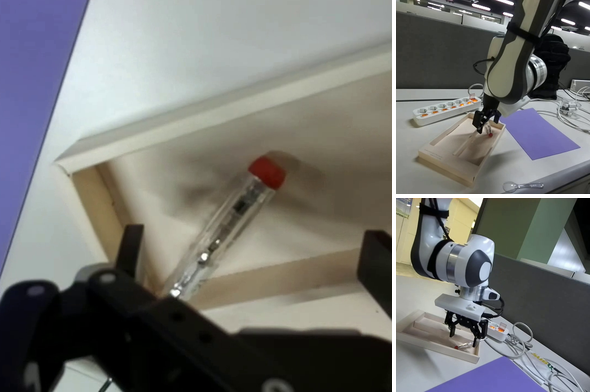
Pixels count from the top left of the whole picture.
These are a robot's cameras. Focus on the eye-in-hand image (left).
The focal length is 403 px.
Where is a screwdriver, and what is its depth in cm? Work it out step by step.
Pixel: (222, 233)
Edges: (208, 218), (235, 240)
Apparent size = √((235 − 208)² + (240 − 218)²) = 35 px
Actual size ≈ 1.6 cm
Depth = focal length × actual size / apparent size = 403 × 1.6 / 35 = 18.4 cm
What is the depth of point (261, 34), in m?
0.153
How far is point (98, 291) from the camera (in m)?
0.109
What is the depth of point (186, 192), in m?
0.183
